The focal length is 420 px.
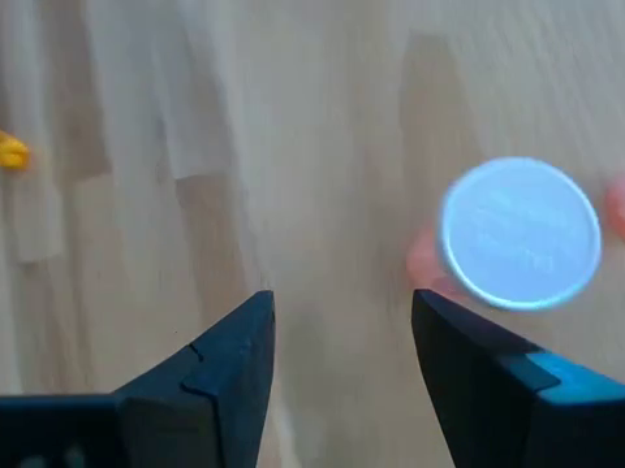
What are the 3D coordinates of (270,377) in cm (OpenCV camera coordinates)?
(-1.0, 3.2, 9.5)

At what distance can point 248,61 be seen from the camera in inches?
5.85

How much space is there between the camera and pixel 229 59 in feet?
0.49

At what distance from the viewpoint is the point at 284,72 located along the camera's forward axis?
5.79 inches

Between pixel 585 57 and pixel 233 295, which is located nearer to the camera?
pixel 585 57

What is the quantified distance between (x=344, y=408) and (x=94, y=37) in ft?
1.10

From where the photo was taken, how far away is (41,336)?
28.8cm

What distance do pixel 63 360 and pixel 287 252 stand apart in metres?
0.23

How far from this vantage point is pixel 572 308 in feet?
0.42

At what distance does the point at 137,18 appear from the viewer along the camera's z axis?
1.064ft

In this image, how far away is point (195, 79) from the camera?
0.31 m

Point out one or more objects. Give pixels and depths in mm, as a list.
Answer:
- red bottle (521, 234): 72 mm

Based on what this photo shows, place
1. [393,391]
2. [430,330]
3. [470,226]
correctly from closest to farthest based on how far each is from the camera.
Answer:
[470,226]
[430,330]
[393,391]

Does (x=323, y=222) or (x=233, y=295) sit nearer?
(x=323, y=222)

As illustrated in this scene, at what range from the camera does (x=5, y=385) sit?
0.931 ft

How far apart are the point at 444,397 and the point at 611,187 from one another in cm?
9.3

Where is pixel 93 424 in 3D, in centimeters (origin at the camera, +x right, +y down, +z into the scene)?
(-1.8, 1.6, 3.5)

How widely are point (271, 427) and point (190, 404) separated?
0.09 m
